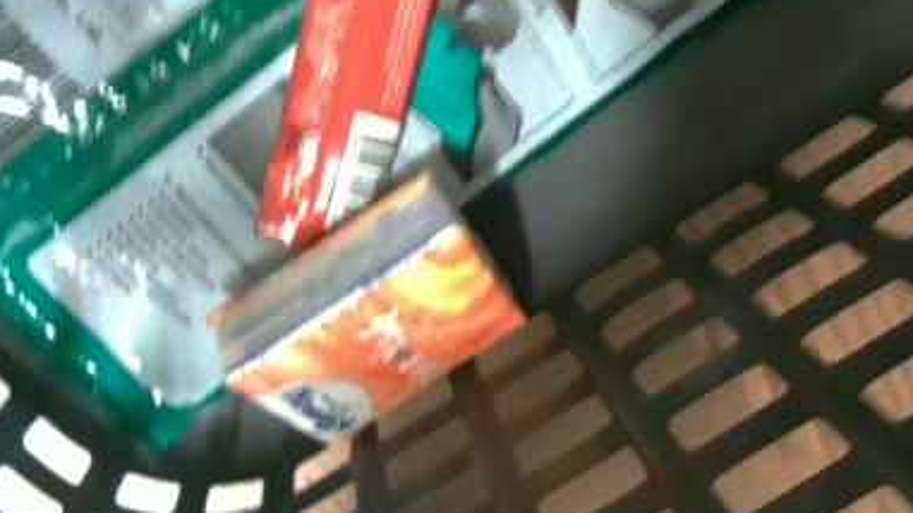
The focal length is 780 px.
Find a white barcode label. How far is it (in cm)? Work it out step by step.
Location: (377, 133)
Edge pixels: (351, 215), (380, 116)
Size in pixels = sqrt((380 - 351)^2 + (215 - 116)^2) = 103 px
Physical size ≈ 2.8 cm
Depth = focal length * physical size / size in pixels = 780 * 2.8 / 103 = 21.2 cm
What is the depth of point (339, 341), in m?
0.206
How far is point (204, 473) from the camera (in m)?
0.244
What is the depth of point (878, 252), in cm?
19.1
